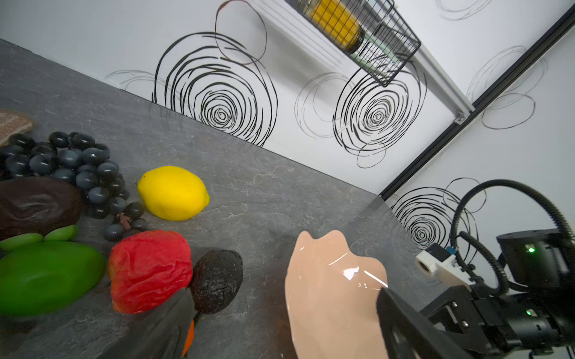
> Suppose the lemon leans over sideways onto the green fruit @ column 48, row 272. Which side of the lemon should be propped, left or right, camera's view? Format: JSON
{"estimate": "left"}
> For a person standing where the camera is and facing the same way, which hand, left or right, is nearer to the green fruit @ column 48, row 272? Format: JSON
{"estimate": "left"}
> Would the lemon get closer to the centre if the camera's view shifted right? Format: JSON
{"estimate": "no"}
